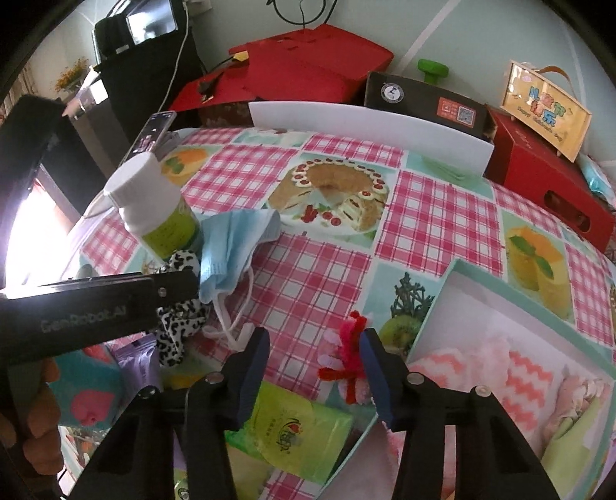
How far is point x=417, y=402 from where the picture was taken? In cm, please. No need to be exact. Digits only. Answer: 6
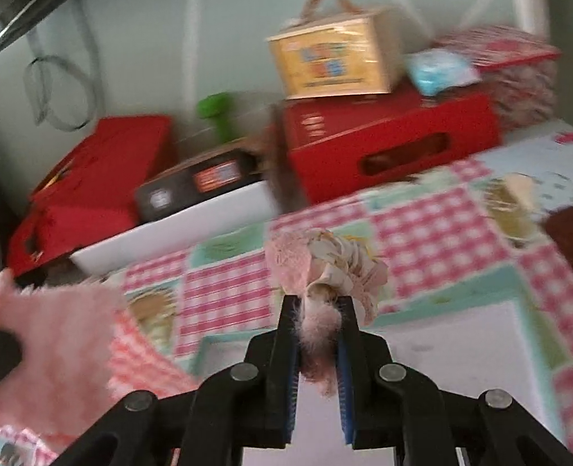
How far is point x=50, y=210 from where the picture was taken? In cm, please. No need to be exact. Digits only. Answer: 52
